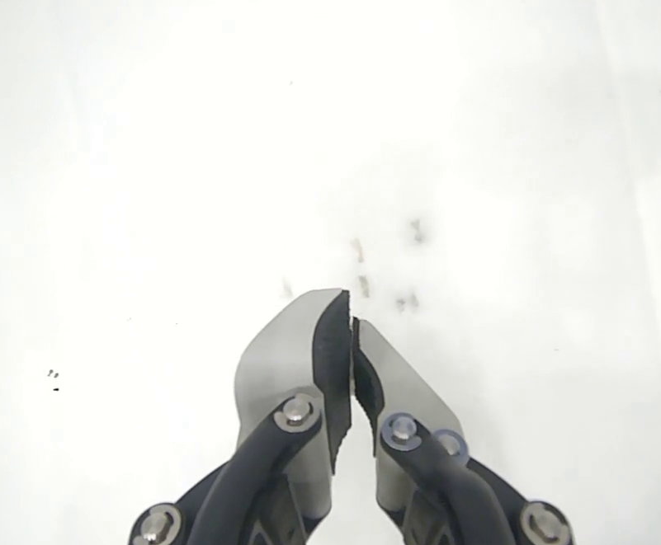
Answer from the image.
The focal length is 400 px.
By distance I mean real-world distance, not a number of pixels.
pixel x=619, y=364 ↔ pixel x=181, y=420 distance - 8 inches
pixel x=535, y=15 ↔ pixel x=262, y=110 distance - 4 inches
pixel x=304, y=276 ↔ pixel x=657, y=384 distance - 6 inches
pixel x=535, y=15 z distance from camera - 6 inches
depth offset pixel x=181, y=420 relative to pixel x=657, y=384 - 2 inches
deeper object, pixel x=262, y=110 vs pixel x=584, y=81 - pixel x=262, y=110
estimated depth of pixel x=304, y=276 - 7 inches
